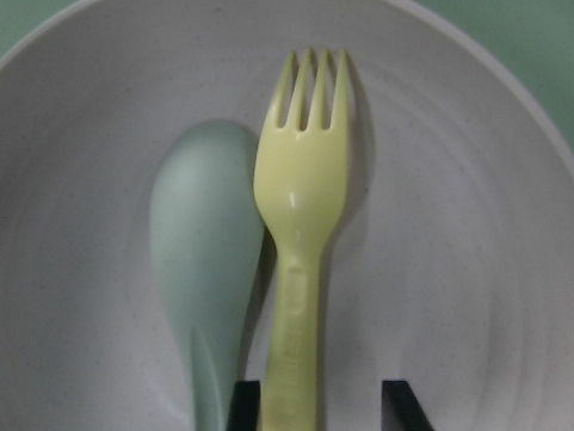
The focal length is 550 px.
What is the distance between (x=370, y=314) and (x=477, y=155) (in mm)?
54

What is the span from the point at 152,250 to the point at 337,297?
55mm

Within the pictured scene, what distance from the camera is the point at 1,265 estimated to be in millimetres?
168

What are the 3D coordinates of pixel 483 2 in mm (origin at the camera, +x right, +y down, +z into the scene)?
(55, -59, 155)

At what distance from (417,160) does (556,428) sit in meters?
0.077

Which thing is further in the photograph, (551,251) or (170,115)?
(170,115)

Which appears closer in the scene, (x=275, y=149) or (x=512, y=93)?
(x=512, y=93)

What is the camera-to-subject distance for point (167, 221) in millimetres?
154

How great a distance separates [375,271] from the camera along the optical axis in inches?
6.32

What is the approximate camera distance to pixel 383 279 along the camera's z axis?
160 mm

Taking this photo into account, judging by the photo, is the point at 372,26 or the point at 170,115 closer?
the point at 372,26

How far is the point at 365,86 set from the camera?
6.03 inches

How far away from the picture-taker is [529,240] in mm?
143

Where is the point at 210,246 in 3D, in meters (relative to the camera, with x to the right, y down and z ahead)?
(-0.021, 0.009, 0.153)

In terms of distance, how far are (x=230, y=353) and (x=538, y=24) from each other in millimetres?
126

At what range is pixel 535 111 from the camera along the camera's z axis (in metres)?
0.131

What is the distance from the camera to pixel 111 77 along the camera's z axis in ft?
0.515

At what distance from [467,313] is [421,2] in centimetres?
8.8

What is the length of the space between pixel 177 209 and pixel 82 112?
0.137 feet

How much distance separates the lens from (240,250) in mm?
156

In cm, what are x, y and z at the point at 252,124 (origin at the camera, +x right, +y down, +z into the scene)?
(-1.0, -2.7, 16.2)
